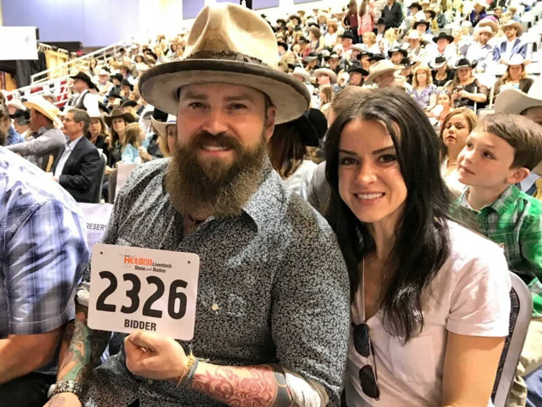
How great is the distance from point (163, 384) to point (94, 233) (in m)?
1.40

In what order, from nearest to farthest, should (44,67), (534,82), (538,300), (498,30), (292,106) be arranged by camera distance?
(292,106), (538,300), (534,82), (498,30), (44,67)

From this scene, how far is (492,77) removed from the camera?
7.96 meters

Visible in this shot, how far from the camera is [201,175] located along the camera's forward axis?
1460 millimetres

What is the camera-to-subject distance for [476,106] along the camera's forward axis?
7.23 m

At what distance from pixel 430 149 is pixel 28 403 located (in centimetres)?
149

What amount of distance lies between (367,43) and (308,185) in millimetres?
11808

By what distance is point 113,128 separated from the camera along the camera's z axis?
7473mm

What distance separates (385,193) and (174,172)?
671 mm

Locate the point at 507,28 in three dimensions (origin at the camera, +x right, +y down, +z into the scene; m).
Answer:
(4.71, -3.47, 9.48)

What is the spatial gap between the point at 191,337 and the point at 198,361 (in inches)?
4.6

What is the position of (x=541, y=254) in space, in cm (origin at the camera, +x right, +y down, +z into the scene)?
(114, 22, 200)

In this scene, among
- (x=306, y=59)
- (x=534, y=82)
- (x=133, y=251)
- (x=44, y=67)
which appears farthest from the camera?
(x=44, y=67)

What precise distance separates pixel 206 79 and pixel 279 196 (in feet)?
1.37

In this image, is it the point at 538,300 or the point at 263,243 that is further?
the point at 538,300

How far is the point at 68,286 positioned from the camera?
1.54 m

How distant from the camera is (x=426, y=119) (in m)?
1.45

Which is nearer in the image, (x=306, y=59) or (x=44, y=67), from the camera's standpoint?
(x=306, y=59)

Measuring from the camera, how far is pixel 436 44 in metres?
11.4

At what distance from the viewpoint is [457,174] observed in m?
2.33

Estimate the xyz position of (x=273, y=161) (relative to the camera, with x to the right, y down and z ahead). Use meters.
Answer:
(0.02, -0.24, 2.77)

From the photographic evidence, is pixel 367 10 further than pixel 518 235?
Yes

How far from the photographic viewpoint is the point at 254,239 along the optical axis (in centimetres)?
138
